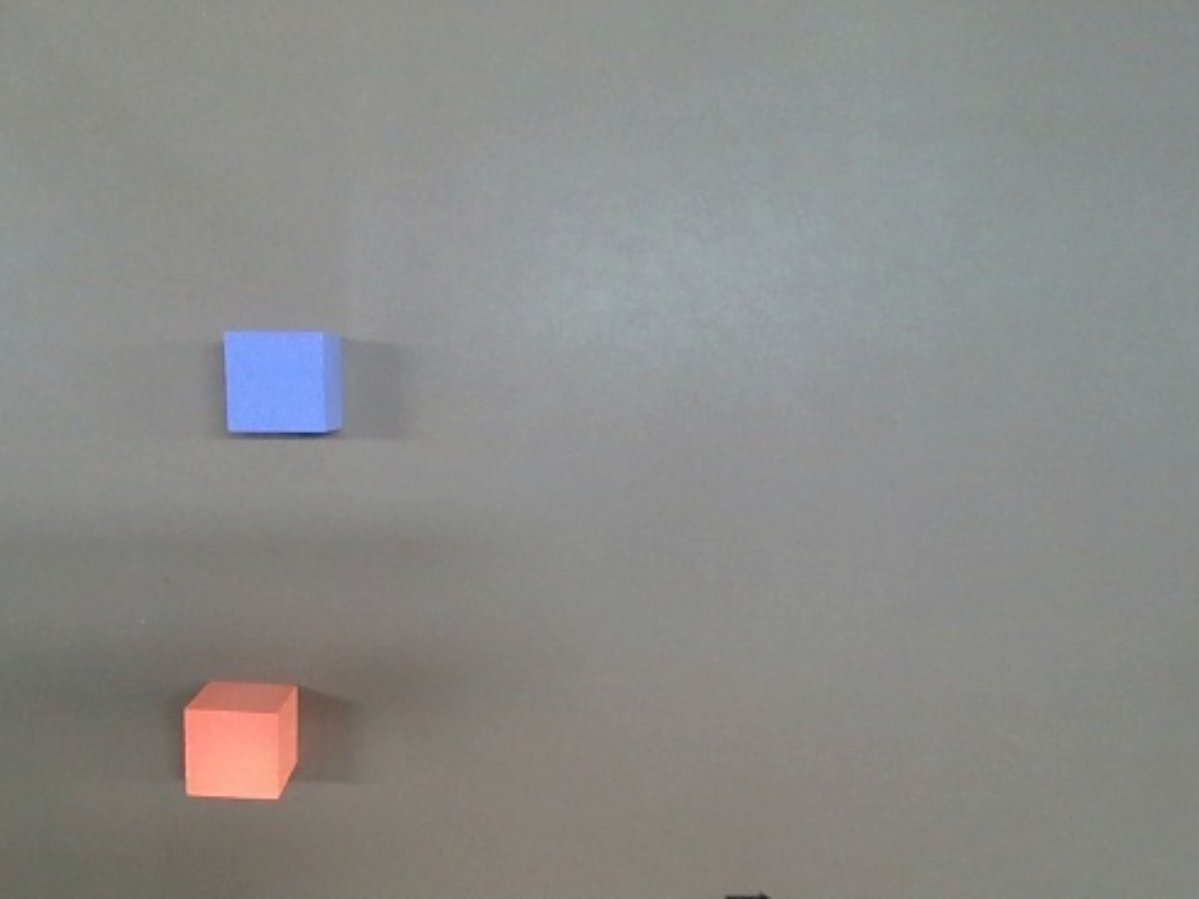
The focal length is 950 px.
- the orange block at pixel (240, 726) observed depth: 61.1cm
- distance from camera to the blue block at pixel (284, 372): 56.7cm
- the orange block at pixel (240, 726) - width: 7.0cm
